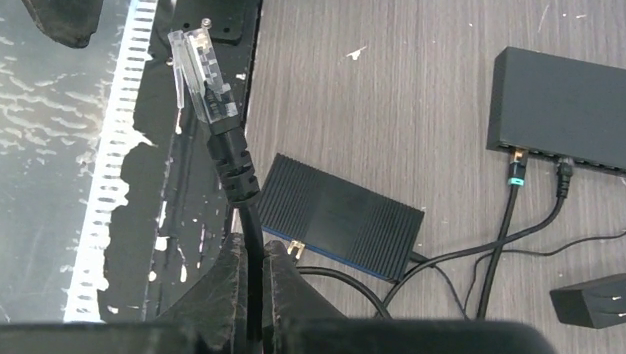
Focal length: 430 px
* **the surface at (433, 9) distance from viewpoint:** 46.9 cm.
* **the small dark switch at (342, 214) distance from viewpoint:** 37.7 cm.
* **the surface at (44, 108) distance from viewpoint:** 38.7 cm.
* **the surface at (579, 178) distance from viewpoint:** 43.9 cm.
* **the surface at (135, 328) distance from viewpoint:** 3.2 cm.
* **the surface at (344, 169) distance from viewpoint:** 41.3 cm.
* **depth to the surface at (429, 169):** 42.3 cm.
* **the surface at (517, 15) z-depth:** 47.9 cm.
